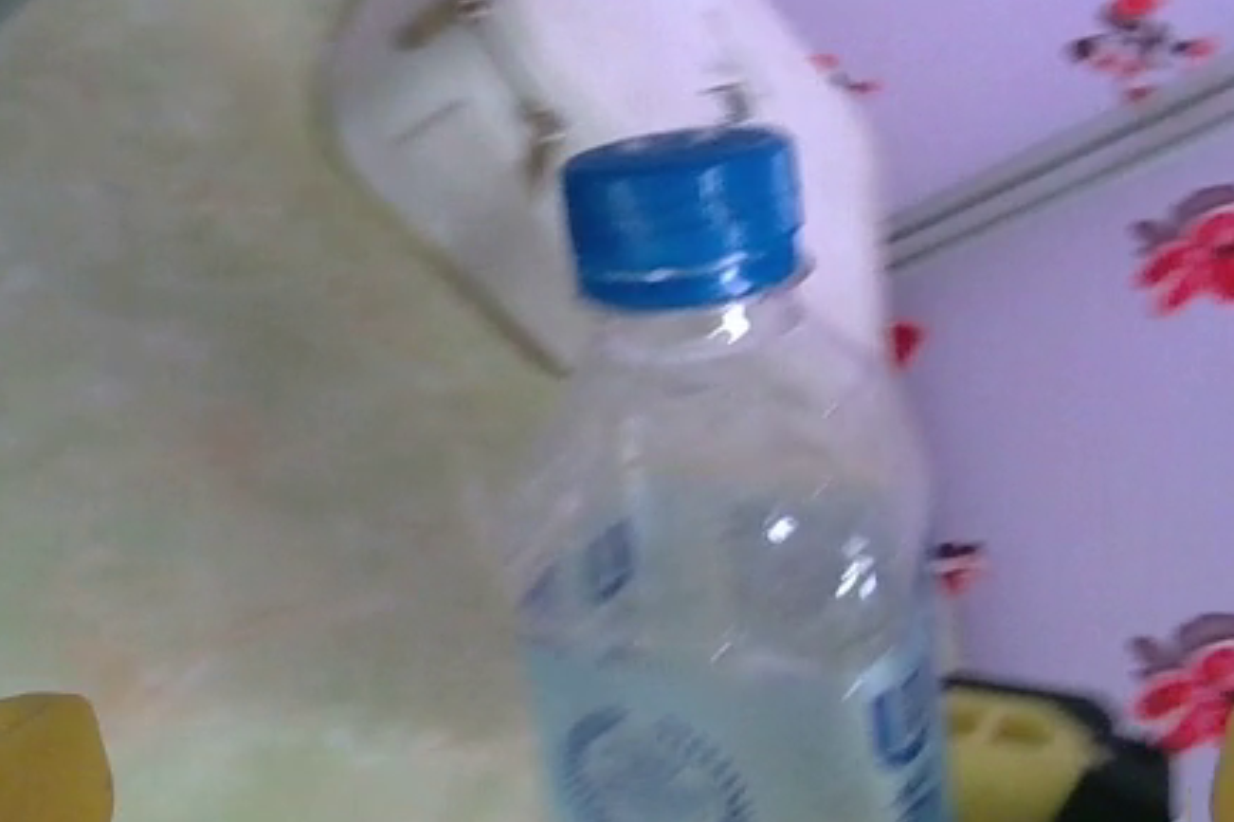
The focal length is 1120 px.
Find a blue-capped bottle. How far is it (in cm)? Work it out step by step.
Location: (717, 510)
Edges: (517, 594), (921, 529)
Span in pixels = √((921 − 517)² + (594 − 529)²) = 409 px
Real span ≈ 6.0 cm
Depth = focal length × real span ÷ span in pixels = 1120 × 6.0 ÷ 409 = 16.4 cm
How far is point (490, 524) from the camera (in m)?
0.399
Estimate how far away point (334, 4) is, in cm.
43.8
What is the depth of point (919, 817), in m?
0.159
